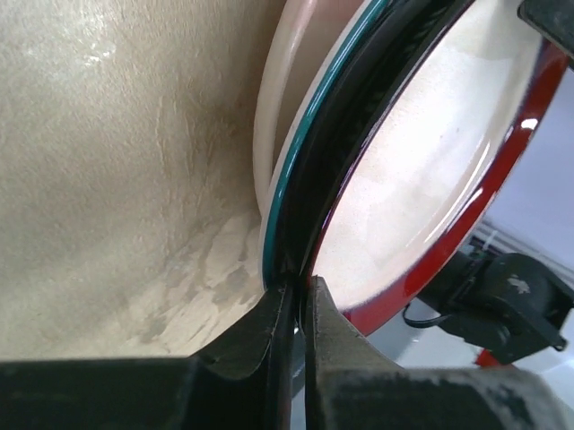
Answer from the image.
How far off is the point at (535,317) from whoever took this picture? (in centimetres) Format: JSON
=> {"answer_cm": 28.6}
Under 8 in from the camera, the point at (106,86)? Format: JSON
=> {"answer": true}
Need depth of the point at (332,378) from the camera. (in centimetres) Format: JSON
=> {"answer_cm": 3.3}
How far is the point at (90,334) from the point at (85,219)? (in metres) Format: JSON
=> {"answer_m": 0.056}
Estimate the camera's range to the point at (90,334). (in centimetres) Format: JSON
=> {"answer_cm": 16.1}
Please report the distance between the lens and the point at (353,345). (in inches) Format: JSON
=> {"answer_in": 3.2}
